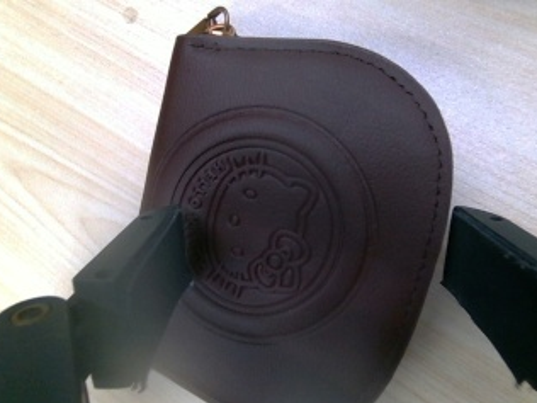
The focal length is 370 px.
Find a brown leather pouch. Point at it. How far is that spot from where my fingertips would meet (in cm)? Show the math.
Where the fingertips would meet: at (310, 225), depth ≈ 11.2 cm
Brown leather pouch: at (301, 162), depth ≈ 9.6 cm
Forward = object depth - fingertip depth = 9.6 - 11.2 = -1.6 cm
Right of the fingertips ≈ -0.4 cm
Down from the fingertips ≈ -1.7 cm
Distance = √(forward² + right² + down²) = √((-1.6)² + (-0.4)² + (-1.7)²) = 2.4 cm
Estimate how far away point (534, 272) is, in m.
0.065
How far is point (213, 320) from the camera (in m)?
0.103
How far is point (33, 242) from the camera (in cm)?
15.6
